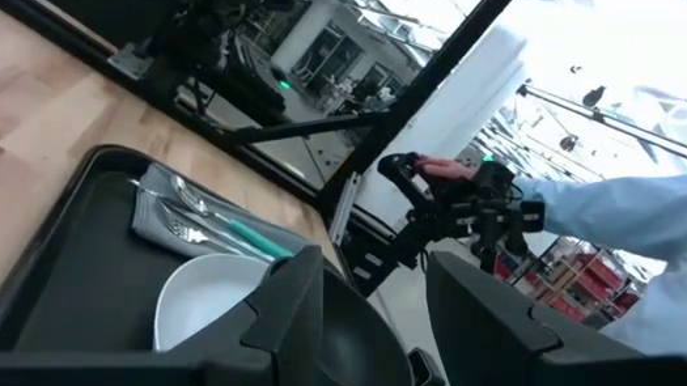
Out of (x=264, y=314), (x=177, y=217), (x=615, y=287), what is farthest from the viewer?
(x=615, y=287)

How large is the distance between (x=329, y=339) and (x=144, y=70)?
0.480 m

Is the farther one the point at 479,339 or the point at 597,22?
the point at 597,22

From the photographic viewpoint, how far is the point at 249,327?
0.065 m

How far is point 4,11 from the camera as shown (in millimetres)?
489

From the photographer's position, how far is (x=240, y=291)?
38.7 centimetres

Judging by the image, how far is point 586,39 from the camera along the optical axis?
3937 mm

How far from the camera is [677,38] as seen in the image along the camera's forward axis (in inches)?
131.09

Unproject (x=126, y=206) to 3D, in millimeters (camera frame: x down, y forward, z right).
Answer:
(11, 367, -191)

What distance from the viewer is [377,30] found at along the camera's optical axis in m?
4.386

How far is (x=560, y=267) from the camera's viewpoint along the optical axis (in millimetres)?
3407

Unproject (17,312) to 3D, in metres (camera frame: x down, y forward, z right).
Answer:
(0.065, 0.226, -0.178)

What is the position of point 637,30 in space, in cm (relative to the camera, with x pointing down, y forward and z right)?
(-135.3, 352.8, 245.2)

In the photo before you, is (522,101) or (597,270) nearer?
(597,270)

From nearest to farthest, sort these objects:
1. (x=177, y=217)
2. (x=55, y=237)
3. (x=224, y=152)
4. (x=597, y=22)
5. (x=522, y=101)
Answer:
(x=55, y=237) < (x=177, y=217) < (x=224, y=152) < (x=597, y=22) < (x=522, y=101)

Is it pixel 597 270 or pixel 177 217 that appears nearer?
pixel 177 217

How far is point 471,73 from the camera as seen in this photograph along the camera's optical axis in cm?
307.6

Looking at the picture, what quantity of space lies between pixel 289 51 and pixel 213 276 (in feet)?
14.088

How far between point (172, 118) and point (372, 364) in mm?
422

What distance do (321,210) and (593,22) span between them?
4063 millimetres

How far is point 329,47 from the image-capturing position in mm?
4344

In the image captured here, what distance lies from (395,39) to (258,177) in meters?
4.109

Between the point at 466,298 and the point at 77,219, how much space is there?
1.069ft
